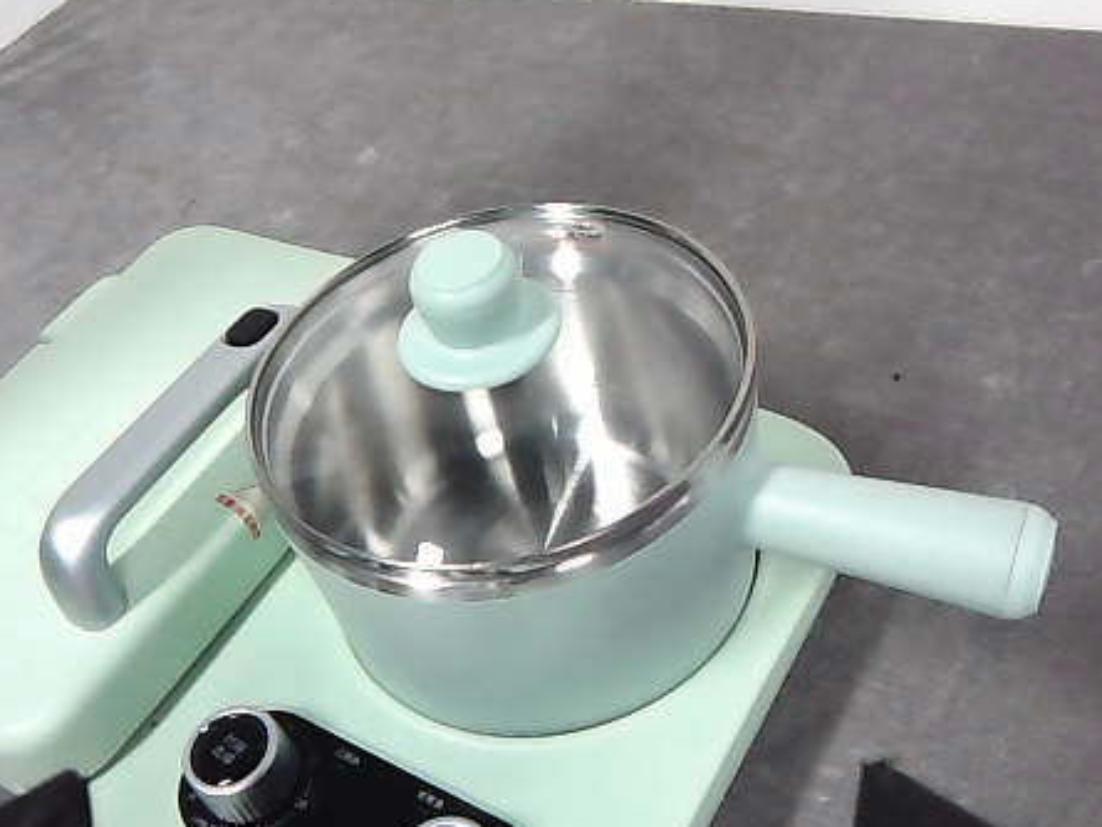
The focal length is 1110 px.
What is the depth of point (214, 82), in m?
0.81
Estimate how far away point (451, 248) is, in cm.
31.7
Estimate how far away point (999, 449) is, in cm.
45.5
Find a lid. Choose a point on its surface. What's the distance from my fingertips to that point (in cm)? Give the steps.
Where the fingertips would meet: at (482, 804), depth ≈ 12.3 cm
Lid: at (494, 409), depth ≈ 32.1 cm
Forward = object depth - fingertip depth = 32.1 - 12.3 = 19.8 cm
Right of the fingertips ≈ 0.5 cm
Down from the fingertips ≈ -6.6 cm
Straight-line distance = √(forward² + right² + down²) = √(19.8² + 0.5² + (-6.6)²) = 20.9 cm
